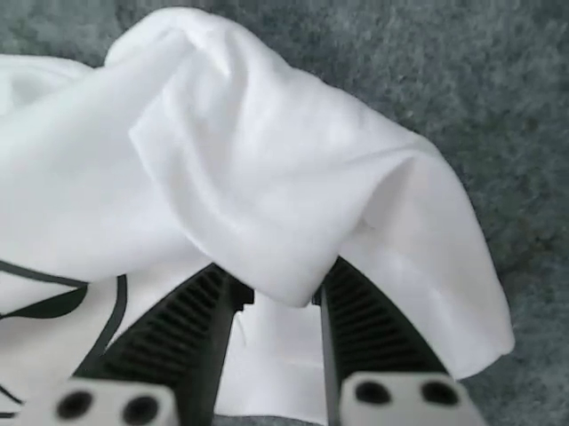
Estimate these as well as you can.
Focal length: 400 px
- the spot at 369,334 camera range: 4 in
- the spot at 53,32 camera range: 5 in
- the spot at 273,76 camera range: 4 in
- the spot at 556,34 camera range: 5 in
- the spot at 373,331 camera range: 4 in
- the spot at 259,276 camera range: 4 in
